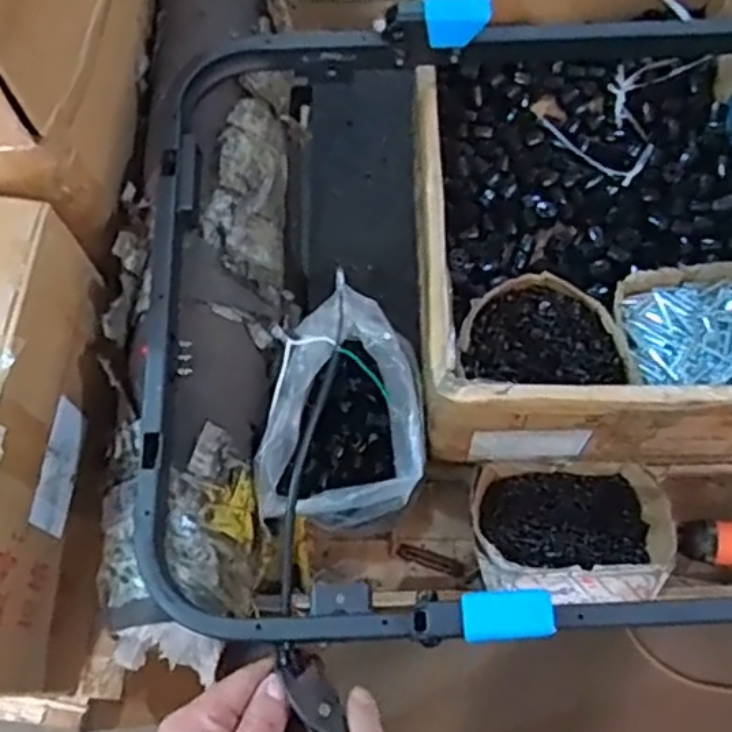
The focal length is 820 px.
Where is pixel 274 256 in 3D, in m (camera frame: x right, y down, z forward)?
(-0.078, -0.094, 0.703)

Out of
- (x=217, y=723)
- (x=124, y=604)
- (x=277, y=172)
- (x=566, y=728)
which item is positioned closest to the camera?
(x=217, y=723)

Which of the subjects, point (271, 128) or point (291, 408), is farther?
point (271, 128)

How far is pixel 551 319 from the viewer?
0.76 metres

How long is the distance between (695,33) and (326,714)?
64.5cm

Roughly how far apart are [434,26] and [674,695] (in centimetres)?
113.7

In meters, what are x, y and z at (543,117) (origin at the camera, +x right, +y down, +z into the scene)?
(0.197, -0.276, 0.904)

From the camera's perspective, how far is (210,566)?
0.58 m

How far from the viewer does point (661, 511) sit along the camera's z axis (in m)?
0.72

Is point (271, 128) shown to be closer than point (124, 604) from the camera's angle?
No

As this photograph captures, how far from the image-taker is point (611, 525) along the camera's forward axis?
75.1 cm

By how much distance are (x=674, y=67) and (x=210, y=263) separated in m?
0.57

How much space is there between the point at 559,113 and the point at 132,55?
0.46 meters

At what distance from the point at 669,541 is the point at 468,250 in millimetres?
347

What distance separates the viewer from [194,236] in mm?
665

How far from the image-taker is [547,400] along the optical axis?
2.052 ft

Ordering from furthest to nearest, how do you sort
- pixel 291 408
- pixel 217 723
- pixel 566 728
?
pixel 566 728, pixel 291 408, pixel 217 723

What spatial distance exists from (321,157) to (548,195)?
278mm

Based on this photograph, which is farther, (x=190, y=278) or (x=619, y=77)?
(x=619, y=77)

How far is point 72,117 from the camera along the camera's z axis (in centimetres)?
62.4

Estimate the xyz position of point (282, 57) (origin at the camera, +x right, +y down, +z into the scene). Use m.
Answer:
(-0.071, -0.265, 0.707)

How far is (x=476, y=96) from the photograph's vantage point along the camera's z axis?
887 mm

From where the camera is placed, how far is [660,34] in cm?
72.4
